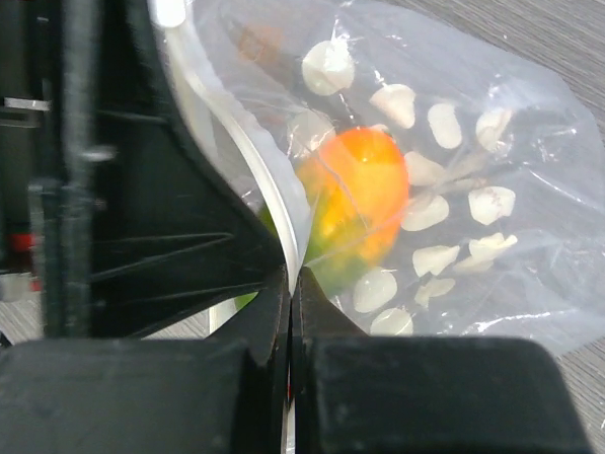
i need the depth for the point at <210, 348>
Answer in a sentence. From the viewpoint of this photo, the point at <210, 348> is 3.5 cm away.
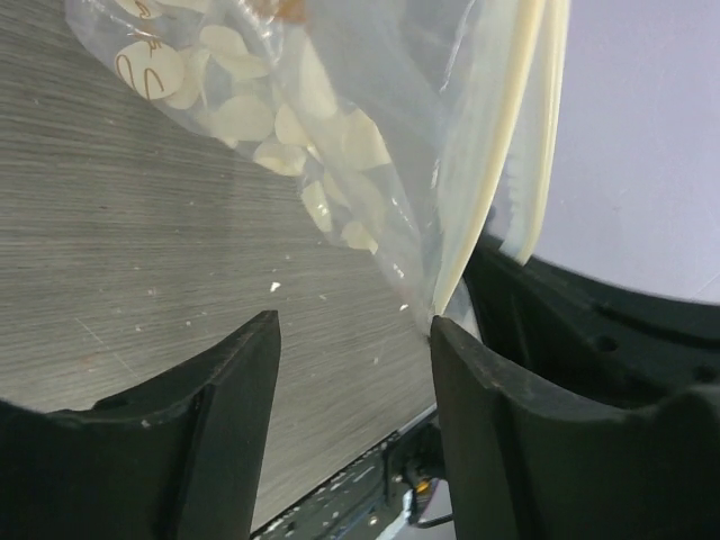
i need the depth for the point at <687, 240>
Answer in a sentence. From the viewpoint of this photo, the point at <687, 240> is 66.7 cm away.
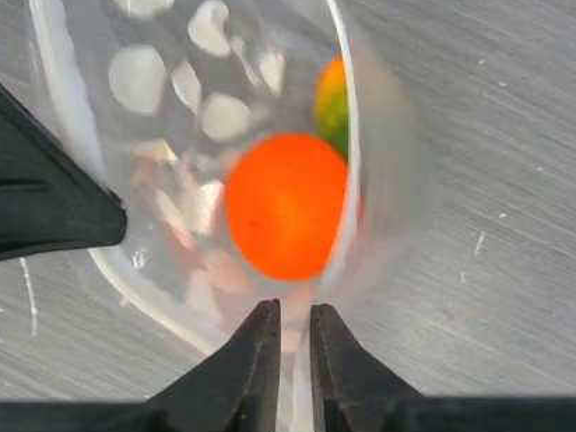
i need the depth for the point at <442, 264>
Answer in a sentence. From the viewpoint of this photo, the point at <442, 264> is 38.7 cm away.
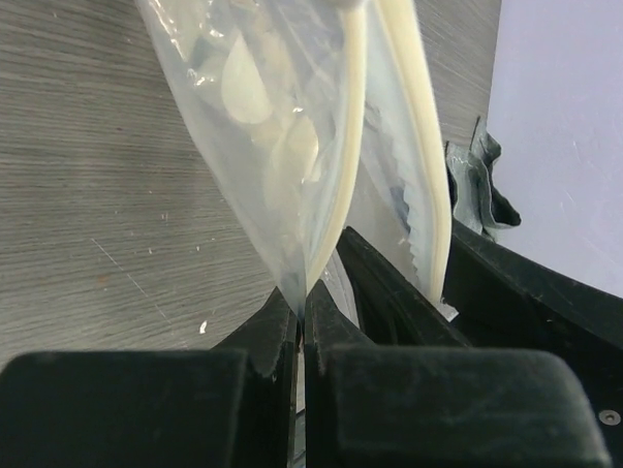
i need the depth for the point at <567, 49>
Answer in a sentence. From the viewpoint of this photo, the point at <567, 49> is 67.3 cm away.
